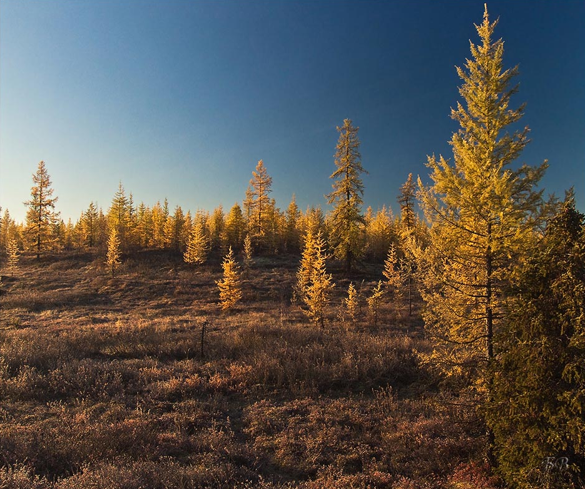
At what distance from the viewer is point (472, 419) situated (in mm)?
7723

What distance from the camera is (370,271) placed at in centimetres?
3981

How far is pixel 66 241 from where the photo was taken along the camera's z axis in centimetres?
5934

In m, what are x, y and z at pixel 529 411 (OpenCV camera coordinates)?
(4.03, 2.84, 4.93)

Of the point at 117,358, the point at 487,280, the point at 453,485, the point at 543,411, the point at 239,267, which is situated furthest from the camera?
the point at 239,267

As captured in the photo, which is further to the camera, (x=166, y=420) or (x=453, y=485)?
(x=166, y=420)

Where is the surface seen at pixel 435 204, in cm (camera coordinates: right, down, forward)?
(394, -110, 802)

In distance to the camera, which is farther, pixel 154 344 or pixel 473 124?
pixel 154 344

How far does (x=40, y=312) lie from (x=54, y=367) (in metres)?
17.6

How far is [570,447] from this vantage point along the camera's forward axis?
4616mm

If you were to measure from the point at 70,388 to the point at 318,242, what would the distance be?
16.5 m

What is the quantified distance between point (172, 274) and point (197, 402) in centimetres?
3270

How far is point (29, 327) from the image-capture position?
17.9 m

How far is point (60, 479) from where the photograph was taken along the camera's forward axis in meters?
5.35

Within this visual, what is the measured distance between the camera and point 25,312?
2352 centimetres

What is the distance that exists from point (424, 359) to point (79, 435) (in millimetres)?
8805

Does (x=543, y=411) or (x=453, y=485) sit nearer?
(x=543, y=411)

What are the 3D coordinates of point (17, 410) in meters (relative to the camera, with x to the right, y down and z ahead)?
(-7.51, 4.54, 7.98)

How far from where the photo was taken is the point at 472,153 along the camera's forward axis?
25.5 ft

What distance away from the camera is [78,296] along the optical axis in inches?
1138

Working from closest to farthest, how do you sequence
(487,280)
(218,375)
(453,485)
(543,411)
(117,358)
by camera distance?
(543,411), (453,485), (487,280), (218,375), (117,358)

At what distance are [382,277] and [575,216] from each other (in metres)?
34.2

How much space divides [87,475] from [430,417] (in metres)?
8.06
